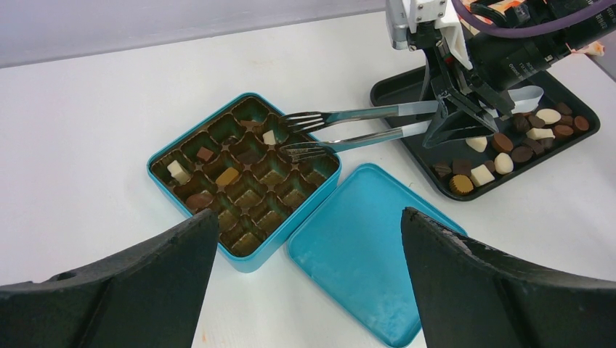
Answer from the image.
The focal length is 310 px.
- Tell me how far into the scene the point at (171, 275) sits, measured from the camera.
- Measured from the camera, the point at (171, 275) is 0.098 meters away.
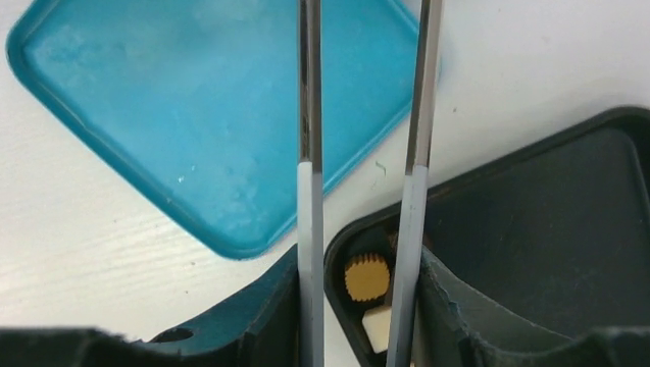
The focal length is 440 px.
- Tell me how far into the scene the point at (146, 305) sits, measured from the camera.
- Measured from the camera, the point at (146, 305) is 0.297 meters away.
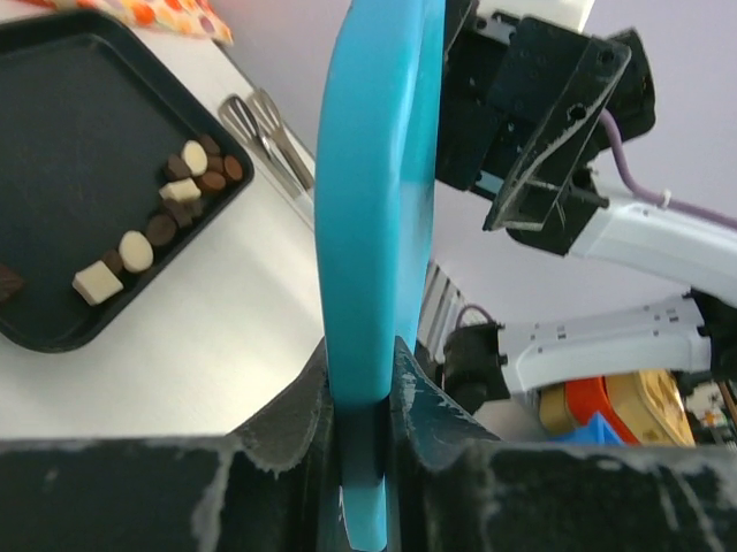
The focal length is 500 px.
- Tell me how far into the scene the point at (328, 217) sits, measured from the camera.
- Measured from the camera, the point at (328, 217) is 0.078 meters away.
